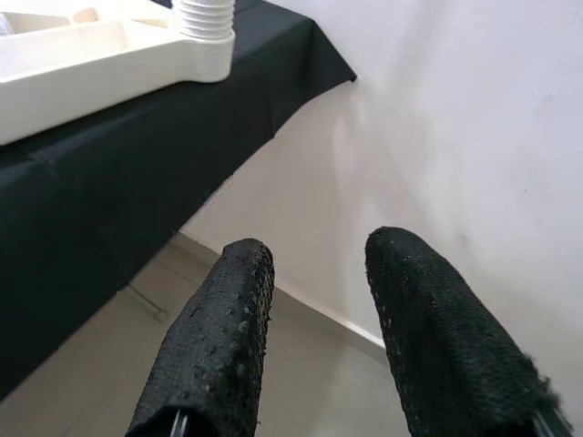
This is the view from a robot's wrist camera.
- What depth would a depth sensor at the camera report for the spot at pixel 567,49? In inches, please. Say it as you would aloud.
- Sixteen inches.
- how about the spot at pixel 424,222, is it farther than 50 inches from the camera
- Nope.
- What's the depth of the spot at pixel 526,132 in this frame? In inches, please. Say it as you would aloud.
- Eighteen inches.
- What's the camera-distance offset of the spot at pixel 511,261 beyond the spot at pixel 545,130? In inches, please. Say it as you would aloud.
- Five inches.
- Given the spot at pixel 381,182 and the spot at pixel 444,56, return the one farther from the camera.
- The spot at pixel 381,182.
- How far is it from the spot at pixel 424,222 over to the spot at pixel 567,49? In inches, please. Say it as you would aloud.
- Eleven inches.
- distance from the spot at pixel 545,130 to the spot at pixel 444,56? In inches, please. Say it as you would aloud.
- Six inches.
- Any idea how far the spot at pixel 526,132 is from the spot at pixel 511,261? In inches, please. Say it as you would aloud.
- Eight inches.
